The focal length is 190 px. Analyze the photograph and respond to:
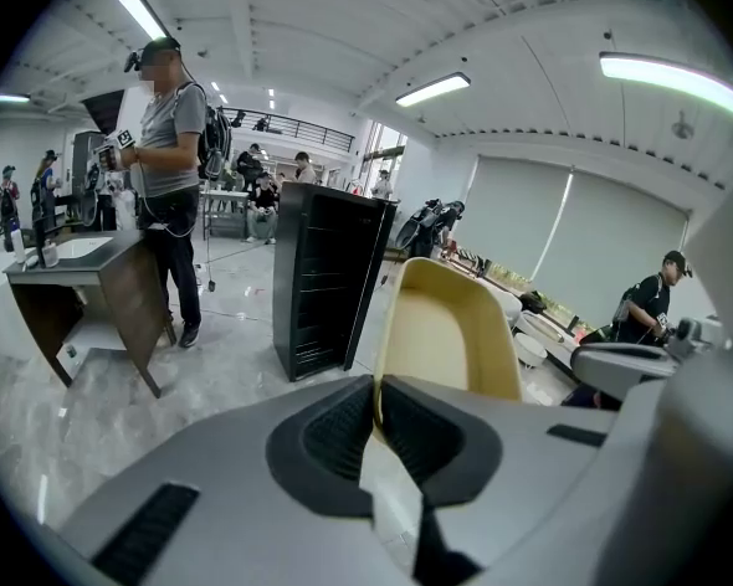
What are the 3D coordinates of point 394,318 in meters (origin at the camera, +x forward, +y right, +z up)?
(0.166, 0.025, -0.023)

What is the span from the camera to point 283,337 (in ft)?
3.156

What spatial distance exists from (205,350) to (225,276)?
1099 mm

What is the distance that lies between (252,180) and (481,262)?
4.512 metres

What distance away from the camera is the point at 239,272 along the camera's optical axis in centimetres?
195.3

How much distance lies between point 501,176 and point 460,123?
1218mm

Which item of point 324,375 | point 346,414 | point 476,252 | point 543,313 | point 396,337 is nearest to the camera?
point 346,414

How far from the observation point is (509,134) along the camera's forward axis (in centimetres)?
200.1

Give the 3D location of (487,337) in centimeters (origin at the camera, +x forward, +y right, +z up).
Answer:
(16.0, 11.6, -4.3)

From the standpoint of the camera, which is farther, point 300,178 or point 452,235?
point 452,235

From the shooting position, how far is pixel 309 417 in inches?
2.59

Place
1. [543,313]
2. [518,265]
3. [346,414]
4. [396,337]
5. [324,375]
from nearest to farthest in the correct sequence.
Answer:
[346,414], [396,337], [324,375], [543,313], [518,265]

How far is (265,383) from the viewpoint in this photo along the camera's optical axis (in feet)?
3.256

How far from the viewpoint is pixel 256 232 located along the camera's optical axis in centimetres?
287.6

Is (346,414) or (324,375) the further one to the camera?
(324,375)

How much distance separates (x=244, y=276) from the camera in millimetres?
1911

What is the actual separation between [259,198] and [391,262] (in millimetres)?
2885

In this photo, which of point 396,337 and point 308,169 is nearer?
point 396,337

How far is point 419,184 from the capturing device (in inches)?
154.56

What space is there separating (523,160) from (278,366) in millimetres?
4291

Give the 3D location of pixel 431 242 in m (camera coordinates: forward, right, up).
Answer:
(2.336, 0.857, 0.660)

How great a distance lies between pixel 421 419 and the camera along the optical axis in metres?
0.076

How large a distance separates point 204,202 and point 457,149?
4.752 m
